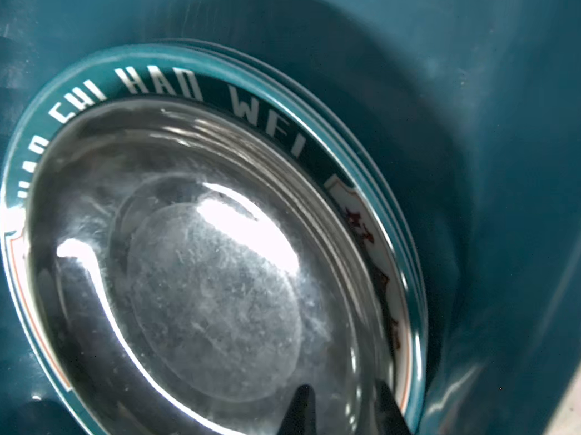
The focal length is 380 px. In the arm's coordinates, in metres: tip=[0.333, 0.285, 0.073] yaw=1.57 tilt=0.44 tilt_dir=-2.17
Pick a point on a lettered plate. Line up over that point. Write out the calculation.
Lettered plate: at (170, 85)
Where the gripper would land: (360, 347)
Offset right in the image ≈ -0.054 m
Offset up in the image ≈ 0.074 m
Image right, in the arm's axes = (cos(yaw), sin(yaw)) = (cos(1.57), sin(1.57)) = (0.001, 1.000)
Image up, in the arm's axes = (-sin(yaw), cos(yaw)) = (-1.000, 0.001)
Move = offset right × image right + offset up × image up = -0.054 × (0.001, 1.000) + 0.074 × (-1.000, 0.001) = (-0.074, -0.054) m
Target = tip + move = (0.333, 0.285) + (-0.074, -0.054) = (0.259, 0.231) m
Distance to move = √((-0.074)² + (-0.054)²) = 0.092 m
Lined up to begin with (within 0.02 m)? 0.092 ≥ 0.02, so no
